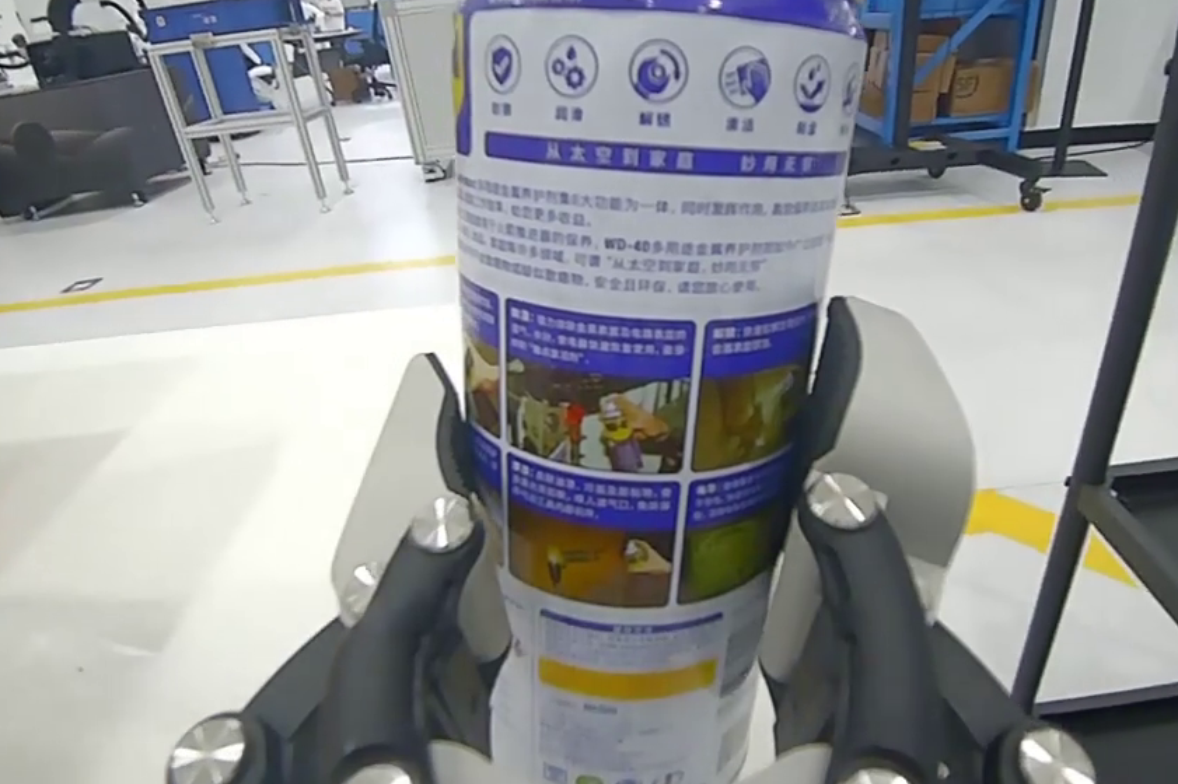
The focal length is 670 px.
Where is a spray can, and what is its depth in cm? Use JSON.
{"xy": [657, 48], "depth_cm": 7.5}
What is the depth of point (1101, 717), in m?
0.74
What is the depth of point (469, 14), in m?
0.08
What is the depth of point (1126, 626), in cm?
92.0
